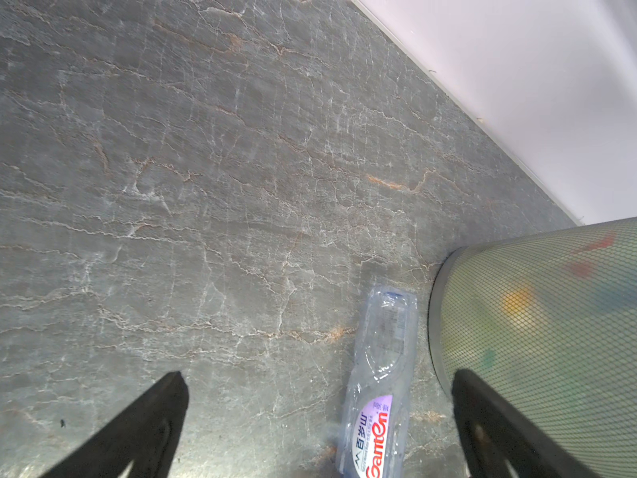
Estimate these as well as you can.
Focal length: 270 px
> Distance, the grey table at column 174, row 186 to point column 269, row 402 in millimeters? A rough figure will do.
Roughly 188 mm.
> Going by depth from the camera, is point column 9, row 221 the nearer one relative to point column 370, row 400?
yes
> Can you tell how far the grey table at column 174, row 186 is from the camera in millimeters? A rough figure will do.
Roughly 216 mm.
